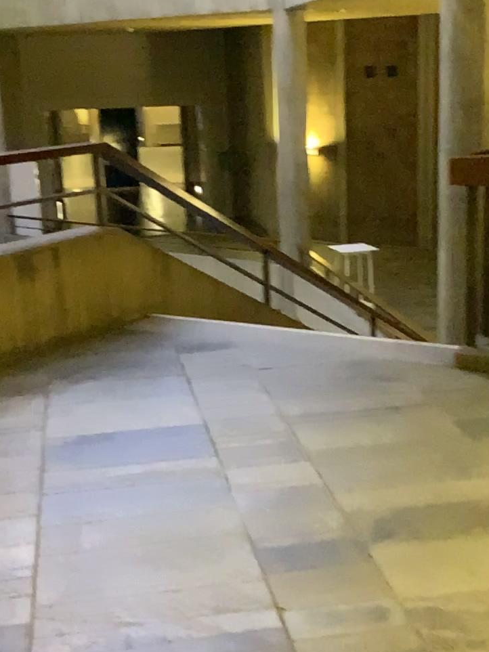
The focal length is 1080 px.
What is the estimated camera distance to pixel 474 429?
154 inches

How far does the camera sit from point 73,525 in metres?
3.26

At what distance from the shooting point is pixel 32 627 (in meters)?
2.66

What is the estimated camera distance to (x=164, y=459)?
378 centimetres

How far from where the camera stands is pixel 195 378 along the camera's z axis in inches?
186

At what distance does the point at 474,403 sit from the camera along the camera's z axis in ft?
13.8

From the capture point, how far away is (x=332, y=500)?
3.36 meters
